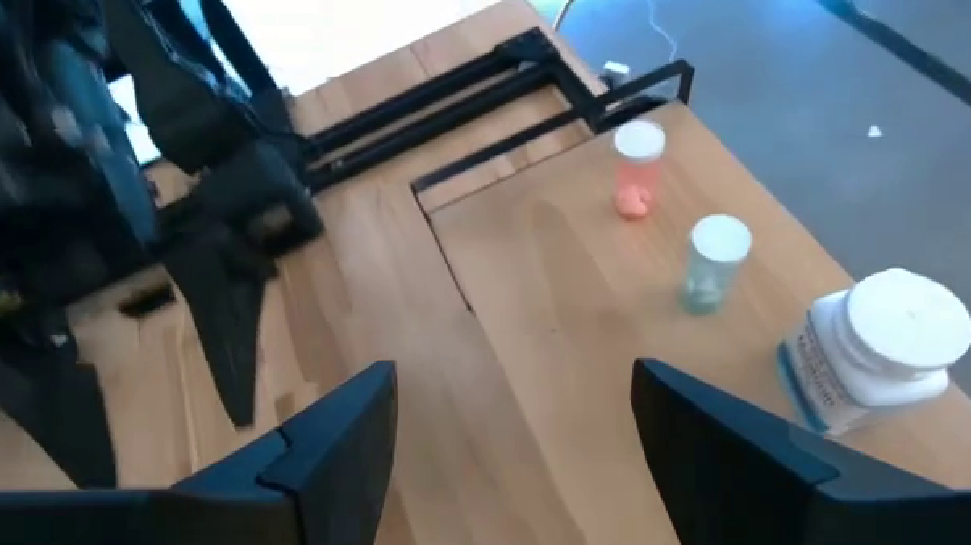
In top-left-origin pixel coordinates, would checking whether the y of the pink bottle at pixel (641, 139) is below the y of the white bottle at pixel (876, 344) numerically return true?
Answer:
Yes.
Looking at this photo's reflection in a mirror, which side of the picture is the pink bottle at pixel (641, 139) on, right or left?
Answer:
Left.
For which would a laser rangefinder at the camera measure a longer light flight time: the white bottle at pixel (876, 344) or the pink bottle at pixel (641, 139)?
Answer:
The pink bottle.
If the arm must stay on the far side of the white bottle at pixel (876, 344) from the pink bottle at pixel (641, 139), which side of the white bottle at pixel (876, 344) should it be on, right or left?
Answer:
Right.
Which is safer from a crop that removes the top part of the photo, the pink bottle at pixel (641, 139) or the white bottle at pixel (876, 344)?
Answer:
The white bottle.
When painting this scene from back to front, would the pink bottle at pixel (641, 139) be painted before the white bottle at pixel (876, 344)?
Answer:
Yes.
